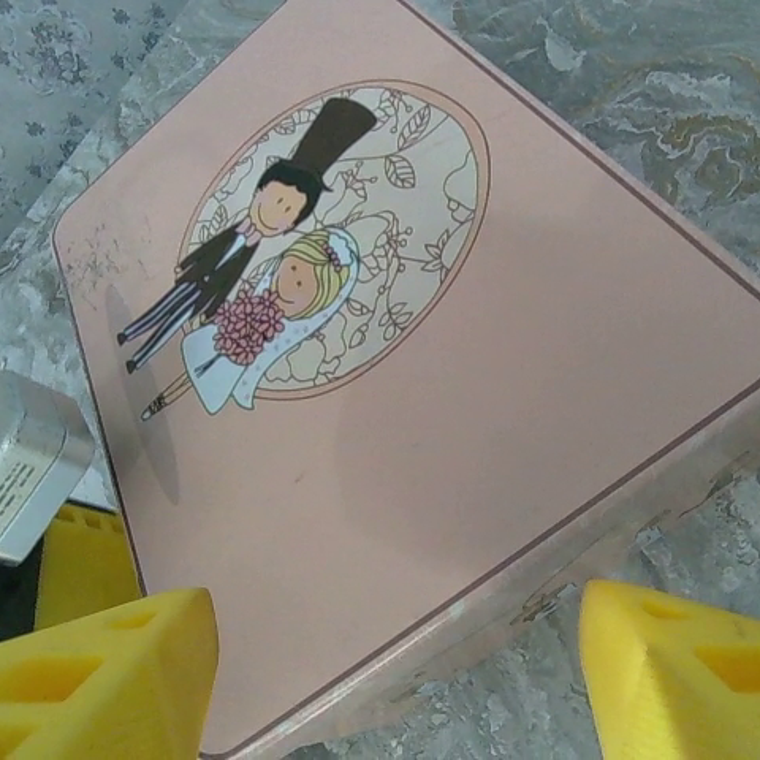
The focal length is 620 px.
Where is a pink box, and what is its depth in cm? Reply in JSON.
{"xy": [406, 364], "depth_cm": 16.4}
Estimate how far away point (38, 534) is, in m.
0.164
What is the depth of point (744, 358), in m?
0.128
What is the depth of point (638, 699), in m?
0.074
